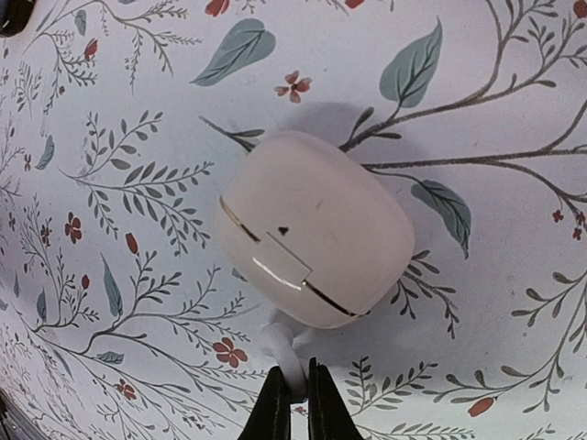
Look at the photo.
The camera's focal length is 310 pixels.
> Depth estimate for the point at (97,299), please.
13.7 cm
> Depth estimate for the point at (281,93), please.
9.6 cm
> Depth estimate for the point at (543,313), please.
7.9 cm
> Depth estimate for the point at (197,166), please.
10.8 cm
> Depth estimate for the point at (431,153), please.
8.5 cm
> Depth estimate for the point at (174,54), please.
10.6 cm
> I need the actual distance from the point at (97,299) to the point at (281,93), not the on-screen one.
13.5 cm
